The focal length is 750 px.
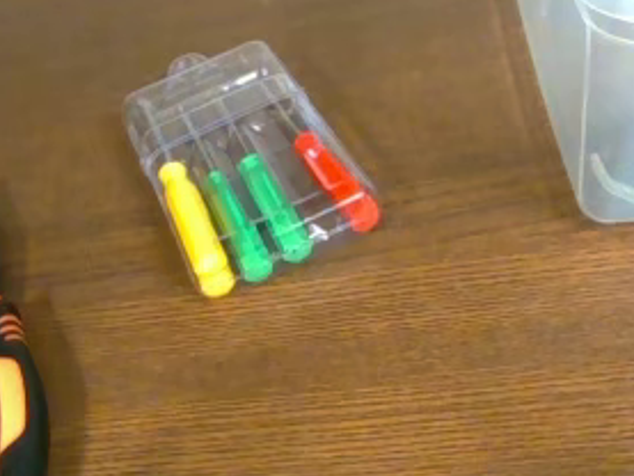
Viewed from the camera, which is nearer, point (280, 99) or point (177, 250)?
point (177, 250)

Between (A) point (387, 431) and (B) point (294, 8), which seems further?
(B) point (294, 8)

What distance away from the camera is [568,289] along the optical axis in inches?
9.61

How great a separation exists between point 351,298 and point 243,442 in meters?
0.061

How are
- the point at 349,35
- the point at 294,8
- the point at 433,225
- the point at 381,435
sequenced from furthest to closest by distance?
the point at 294,8 > the point at 349,35 > the point at 433,225 > the point at 381,435

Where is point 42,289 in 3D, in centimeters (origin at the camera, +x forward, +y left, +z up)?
(28.4, 10.5, -2.0)

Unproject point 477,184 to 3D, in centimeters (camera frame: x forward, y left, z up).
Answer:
(27.9, -6.0, 2.0)

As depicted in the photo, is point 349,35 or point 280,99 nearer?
point 280,99

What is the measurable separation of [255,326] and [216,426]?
38 mm

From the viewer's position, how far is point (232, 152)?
0.975 ft

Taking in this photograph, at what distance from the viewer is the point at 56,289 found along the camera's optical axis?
0.927 feet

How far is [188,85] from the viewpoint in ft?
1.040

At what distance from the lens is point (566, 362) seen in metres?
0.228

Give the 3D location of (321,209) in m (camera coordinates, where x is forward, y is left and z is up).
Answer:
(0.280, -0.002, 0.011)

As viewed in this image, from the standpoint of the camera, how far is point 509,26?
335 mm

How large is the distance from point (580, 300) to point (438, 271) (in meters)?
0.047

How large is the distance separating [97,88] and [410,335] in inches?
8.17

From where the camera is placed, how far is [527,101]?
302 mm

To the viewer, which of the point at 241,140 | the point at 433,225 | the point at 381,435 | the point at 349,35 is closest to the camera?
the point at 381,435

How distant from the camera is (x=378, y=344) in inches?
9.60

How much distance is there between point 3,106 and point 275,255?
0.604 feet

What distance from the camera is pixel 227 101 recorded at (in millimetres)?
313

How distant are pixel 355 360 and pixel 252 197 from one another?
3.06 inches
